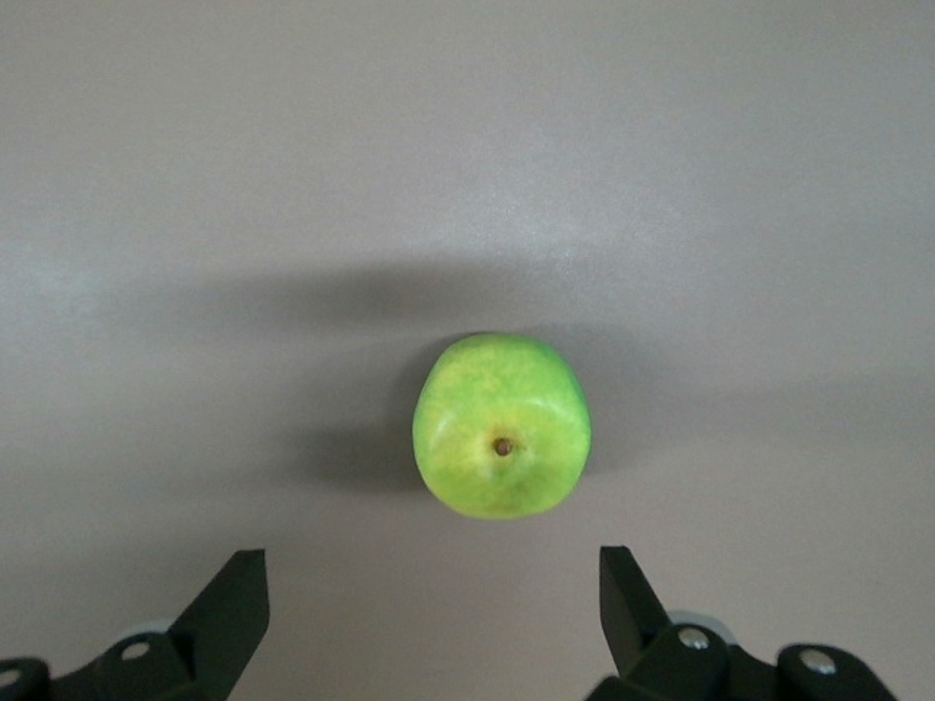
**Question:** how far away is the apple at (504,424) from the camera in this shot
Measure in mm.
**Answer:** approximately 230 millimeters

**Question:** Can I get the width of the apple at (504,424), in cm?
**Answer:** approximately 7.5 centimeters

